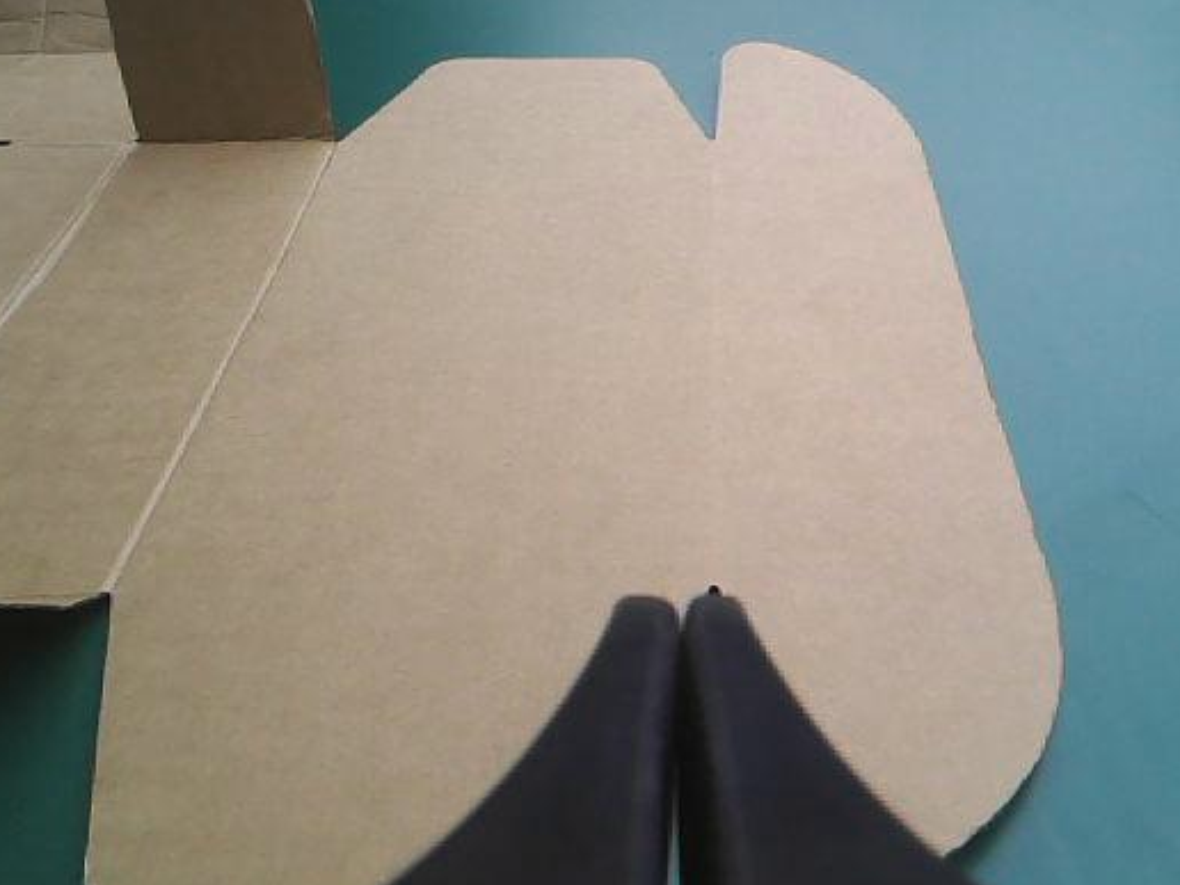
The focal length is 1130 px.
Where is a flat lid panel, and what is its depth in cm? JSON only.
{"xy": [602, 389], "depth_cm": 40.8}
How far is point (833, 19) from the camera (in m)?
0.644
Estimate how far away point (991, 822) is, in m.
0.286
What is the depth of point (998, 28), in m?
0.635
